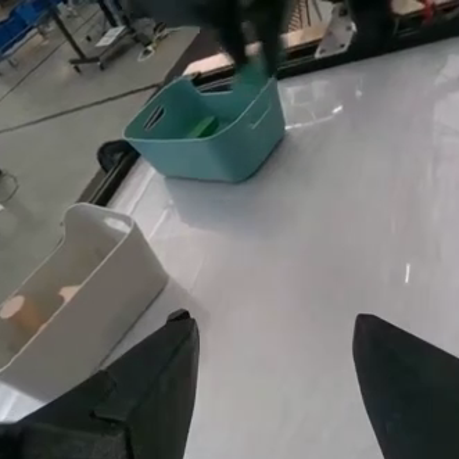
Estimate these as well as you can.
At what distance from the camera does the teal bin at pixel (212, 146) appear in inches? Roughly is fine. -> Approx. 20 in
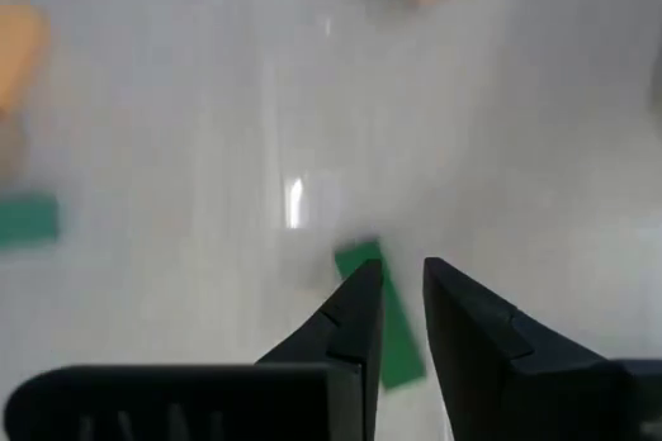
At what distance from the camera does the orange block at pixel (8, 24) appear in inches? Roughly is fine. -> Approx. 8 in
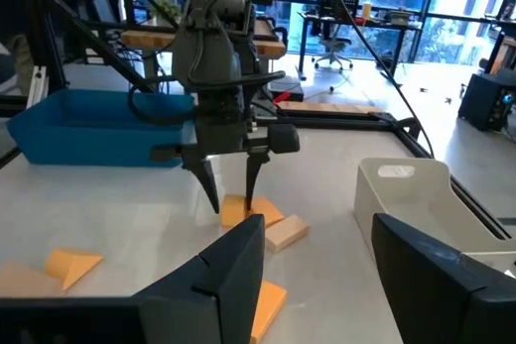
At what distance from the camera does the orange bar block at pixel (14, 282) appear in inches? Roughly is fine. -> Approx. 12 in
